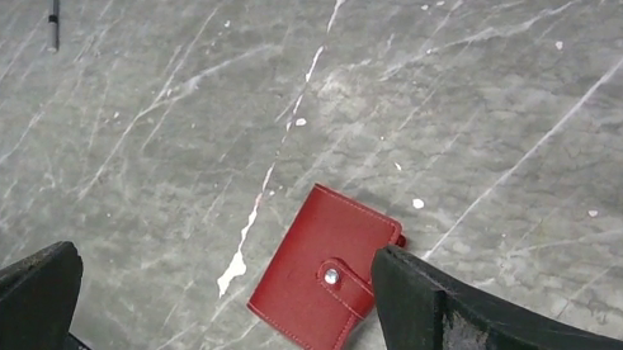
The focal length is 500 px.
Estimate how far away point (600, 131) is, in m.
0.290
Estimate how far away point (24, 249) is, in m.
0.531
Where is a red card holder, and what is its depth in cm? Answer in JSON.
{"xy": [312, 293], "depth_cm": 34.0}
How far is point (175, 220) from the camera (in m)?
0.436
